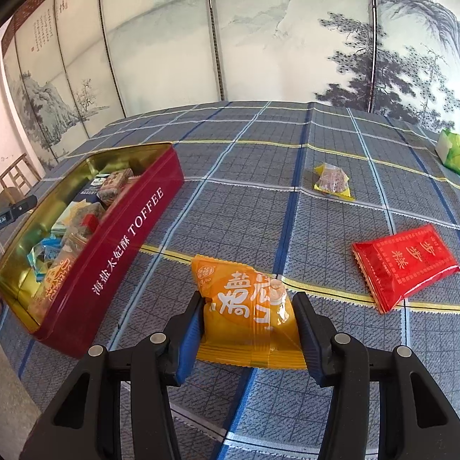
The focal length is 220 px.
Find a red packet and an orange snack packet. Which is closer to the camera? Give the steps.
Red packet: at (404, 262), depth ≈ 13.9 cm
Orange snack packet: at (251, 325), depth ≈ 9.3 cm
Compare the depths: 9.3 < 13.9
Answer: orange snack packet
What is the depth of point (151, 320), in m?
0.14
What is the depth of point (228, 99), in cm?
65.1
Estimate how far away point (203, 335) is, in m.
0.10
